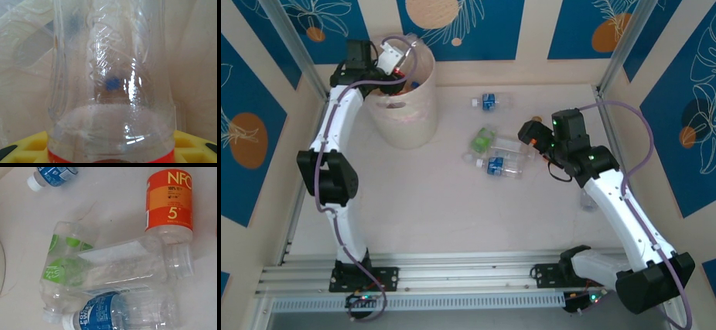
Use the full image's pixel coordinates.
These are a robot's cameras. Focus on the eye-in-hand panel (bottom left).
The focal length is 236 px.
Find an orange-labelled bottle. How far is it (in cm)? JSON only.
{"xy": [170, 191], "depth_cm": 28.2}
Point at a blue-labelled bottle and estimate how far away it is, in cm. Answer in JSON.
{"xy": [122, 317], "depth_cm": 29.6}
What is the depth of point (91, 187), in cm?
42.2
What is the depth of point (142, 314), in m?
0.294
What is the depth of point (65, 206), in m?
0.448
